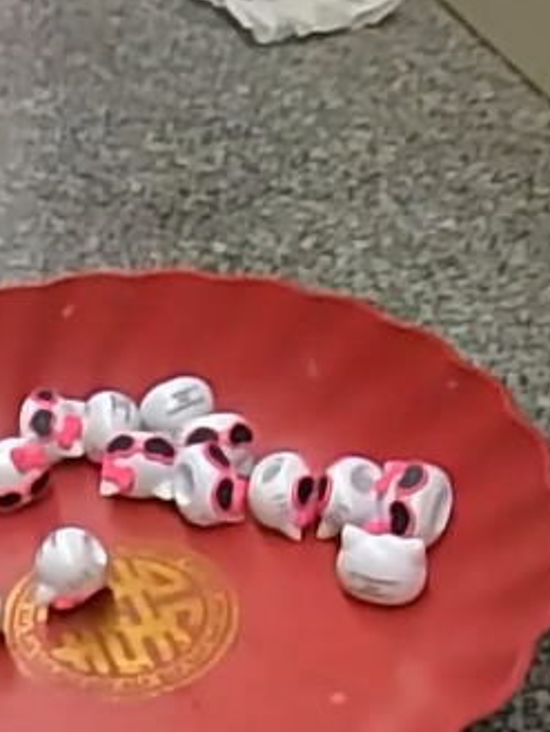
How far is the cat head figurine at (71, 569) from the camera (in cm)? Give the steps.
Opposite edges: (71, 526), (71, 610)
Real size ≈ 2.5 cm
Size in pixels = 610 − 526 = 84 px
Focal length ≈ 1280 px
Distance = focal length × real size ÷ size in pixels = 1280 × 2.5 ÷ 84 = 38.1 cm
